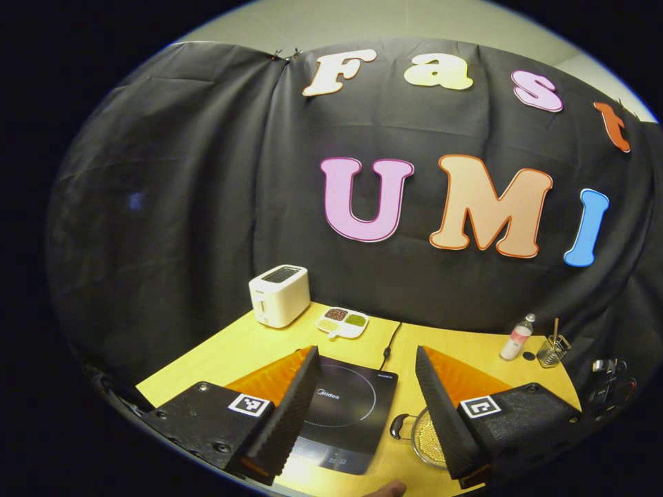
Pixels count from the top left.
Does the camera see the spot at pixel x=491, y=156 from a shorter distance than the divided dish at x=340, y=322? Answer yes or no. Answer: Yes
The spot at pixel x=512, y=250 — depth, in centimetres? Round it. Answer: ~48 centimetres
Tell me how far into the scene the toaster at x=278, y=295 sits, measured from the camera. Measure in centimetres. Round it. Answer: ~62 centimetres
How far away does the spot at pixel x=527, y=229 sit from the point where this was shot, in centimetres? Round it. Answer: ~44 centimetres
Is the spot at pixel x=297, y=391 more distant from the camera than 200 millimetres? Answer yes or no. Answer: No
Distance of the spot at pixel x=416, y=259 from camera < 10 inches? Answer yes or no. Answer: No
